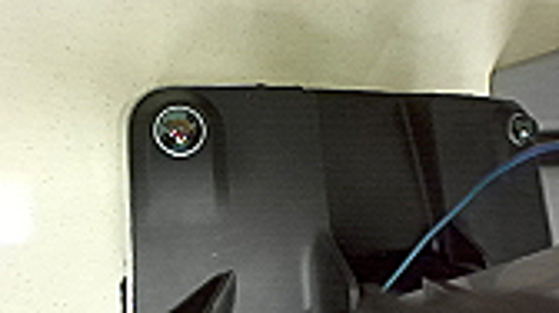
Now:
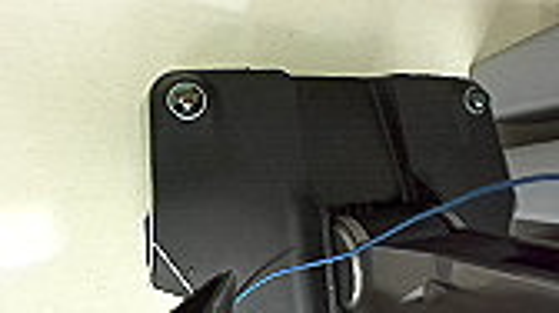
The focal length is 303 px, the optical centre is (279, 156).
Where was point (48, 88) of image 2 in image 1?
[0, 81]
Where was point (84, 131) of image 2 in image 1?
[48, 137]
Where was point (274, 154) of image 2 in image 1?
[289, 199]
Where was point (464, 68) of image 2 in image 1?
[485, 73]
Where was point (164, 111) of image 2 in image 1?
[148, 142]
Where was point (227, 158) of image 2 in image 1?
[230, 204]
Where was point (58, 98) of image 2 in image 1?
[13, 94]
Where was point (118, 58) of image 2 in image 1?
[91, 46]
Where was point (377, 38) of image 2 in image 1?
[396, 35]
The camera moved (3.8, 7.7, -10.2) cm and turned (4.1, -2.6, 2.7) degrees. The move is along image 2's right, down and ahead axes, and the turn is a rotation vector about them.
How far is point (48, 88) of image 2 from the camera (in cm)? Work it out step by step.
Match in image 1: (0, 81)
Lens distortion: small
Corrected for the turn = (0, 81) rotated by (-4.1, 2.6, -2.7) degrees = (25, 118)
Disparity in y = 118 − 88 = 30 px
Pixels from centre = 118 − 156 = -38 px
Depth = (focal length × move down − pixels from centre × move ahead) / disparity = (303 × 7.7 − (-38) × (-10.2)) / 30 = (2333.1 − 387.6) / 30 = 1945.5 / 30 = 64.8 cm
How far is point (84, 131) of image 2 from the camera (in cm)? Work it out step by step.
Match in image 1: (48, 137)
Lens distortion: small
Corrected for the turn = (48, 137) rotated by (-4.1, 2.6, -2.7) degrees = (69, 169)
Disparity in y = 169 − 131 = 38 px
Pixels from centre = 169 − 156 = 13 px
Depth = (focal length × move down − pixels from centre × move ahead) / disparity = (303 × 7.7 − 13 × (-10.2)) / 38 = (2333.1 − (-132.6)) / 38 = 2465.7 / 38 = 64.9 cm
